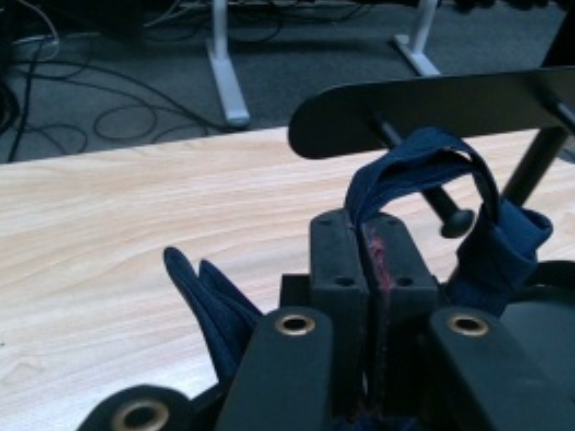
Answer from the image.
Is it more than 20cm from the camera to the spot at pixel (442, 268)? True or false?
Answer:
true
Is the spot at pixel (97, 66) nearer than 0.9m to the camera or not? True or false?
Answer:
false
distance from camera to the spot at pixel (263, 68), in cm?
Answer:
~166cm
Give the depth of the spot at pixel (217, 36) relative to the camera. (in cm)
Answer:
~155cm
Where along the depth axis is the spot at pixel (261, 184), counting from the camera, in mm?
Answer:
~379mm
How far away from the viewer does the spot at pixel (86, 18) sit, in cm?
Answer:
~146cm
